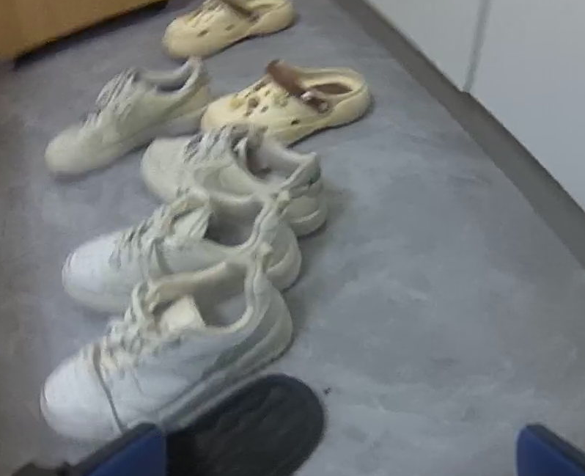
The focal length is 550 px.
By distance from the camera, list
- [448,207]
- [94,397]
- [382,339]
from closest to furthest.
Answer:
1. [94,397]
2. [382,339]
3. [448,207]

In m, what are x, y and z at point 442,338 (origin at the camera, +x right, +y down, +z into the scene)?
(0.166, 0.110, 0.589)

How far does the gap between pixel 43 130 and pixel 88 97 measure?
0.105m

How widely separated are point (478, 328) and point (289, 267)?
225mm

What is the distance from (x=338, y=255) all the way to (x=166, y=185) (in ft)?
0.812

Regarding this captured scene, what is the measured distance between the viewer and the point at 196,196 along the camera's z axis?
23.39 inches

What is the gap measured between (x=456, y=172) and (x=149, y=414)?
1.691 ft

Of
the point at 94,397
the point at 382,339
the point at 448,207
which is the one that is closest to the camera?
the point at 94,397

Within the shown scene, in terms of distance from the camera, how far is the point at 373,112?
0.846 metres

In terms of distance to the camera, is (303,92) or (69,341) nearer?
(69,341)

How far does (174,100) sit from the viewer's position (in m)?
0.774

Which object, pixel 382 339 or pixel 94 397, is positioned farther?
pixel 382 339

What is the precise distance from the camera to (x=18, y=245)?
726mm

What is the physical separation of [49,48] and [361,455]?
105.5 cm

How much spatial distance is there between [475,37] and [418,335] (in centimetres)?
39.3

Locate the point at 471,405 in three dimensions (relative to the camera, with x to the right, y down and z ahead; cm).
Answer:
(18.6, 17.4, 53.5)

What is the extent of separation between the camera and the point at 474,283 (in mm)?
631

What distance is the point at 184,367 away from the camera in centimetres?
50.6

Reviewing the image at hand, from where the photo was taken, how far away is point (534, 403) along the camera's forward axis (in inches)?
20.85

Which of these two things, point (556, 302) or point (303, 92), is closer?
point (556, 302)

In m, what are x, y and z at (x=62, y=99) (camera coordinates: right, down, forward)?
(-0.432, -0.266, 0.946)

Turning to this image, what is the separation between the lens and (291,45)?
0.996 m

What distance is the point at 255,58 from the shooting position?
0.976 meters
